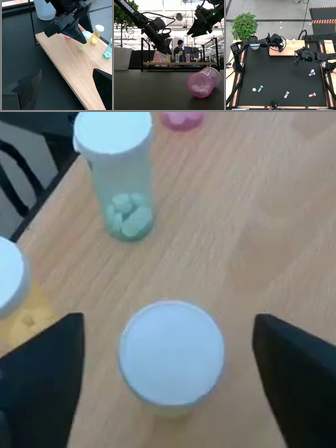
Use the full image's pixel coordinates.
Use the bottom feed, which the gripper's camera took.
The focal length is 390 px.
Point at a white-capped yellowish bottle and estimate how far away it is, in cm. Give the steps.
Pixel: (170, 353)
Endpoints: (118, 355), (224, 355)
Apparent span = 224 - 118 = 106 px
True span ~ 2.6 cm
Distance from the camera = focal length * true span / apparent span = 390 * 2.6 / 106 = 9.6 cm
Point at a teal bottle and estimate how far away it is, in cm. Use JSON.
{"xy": [114, 164], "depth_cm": 13.5}
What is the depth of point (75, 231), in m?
0.183
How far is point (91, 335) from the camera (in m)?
0.160
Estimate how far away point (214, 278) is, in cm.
16.8
